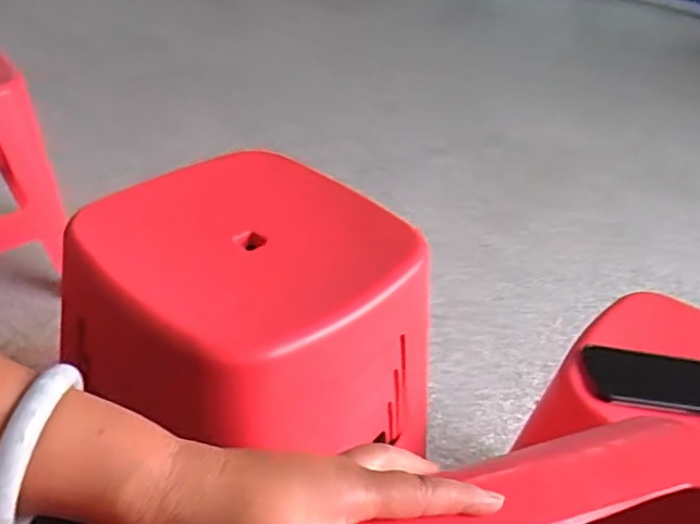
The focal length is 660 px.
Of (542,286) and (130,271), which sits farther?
(542,286)

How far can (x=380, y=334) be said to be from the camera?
0.590m

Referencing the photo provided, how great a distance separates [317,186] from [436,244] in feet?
3.216

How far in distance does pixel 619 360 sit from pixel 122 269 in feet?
1.693

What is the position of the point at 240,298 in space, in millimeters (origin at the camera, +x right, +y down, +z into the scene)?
(-93, 31, 554)

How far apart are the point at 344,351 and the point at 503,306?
98.0 cm

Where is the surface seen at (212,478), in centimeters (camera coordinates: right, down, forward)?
(-5.7, 9.0, 27.4)

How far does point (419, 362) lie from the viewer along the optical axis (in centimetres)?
68.8

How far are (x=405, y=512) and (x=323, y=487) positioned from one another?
45 millimetres

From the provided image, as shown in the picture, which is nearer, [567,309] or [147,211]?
[147,211]

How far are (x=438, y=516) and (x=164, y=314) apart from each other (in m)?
0.279

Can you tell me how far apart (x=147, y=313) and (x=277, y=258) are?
142 mm

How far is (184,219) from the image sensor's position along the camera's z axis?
632mm

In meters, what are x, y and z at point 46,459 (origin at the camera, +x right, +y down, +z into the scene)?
(-0.123, 0.080, 0.263)

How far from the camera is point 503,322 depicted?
142.5 centimetres

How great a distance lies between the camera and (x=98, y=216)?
23.73 inches

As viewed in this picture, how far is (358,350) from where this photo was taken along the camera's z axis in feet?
1.867

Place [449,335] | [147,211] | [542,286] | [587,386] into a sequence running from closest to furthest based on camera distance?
[147,211] → [587,386] → [449,335] → [542,286]

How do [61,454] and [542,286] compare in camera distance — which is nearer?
[61,454]

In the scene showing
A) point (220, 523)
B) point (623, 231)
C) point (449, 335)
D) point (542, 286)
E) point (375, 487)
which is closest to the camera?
point (220, 523)

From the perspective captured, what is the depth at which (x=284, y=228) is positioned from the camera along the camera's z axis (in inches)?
25.20

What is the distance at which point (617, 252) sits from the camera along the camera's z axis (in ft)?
5.440

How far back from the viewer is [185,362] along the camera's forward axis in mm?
498
